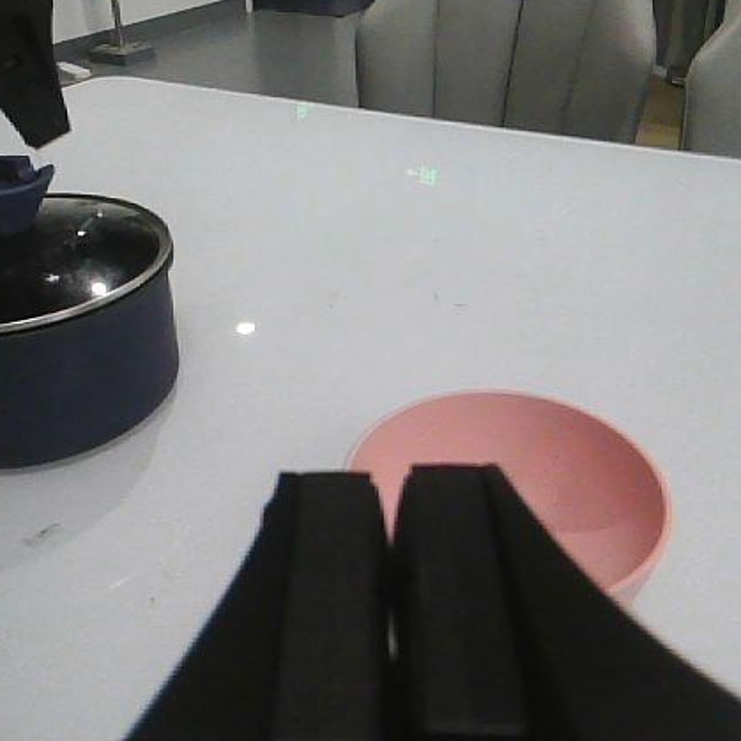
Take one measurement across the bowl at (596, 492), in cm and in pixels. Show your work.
Real size ≈ 13.3 cm
Edge pixels: (369, 430), (668, 526)
Size in the image = √((668 − 369)² + (526 − 430)²) = 314 px
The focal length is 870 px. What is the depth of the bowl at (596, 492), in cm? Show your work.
Distance = focal length × real size / size in the image = 870 × 13.3 / 314 = 36.9 cm
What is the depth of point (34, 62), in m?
0.422
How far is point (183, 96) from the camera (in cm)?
109.3
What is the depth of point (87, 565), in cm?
40.7
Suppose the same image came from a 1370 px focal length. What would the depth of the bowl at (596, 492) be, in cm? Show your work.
Distance = focal length × real size / size in the image = 1370 × 13.3 / 314 = 58.0 cm
